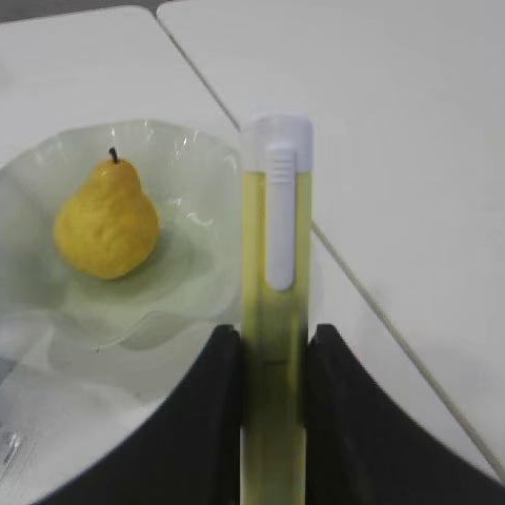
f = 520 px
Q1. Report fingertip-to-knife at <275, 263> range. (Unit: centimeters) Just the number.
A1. 2.6

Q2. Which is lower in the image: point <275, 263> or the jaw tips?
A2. the jaw tips

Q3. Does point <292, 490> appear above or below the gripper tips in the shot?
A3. below

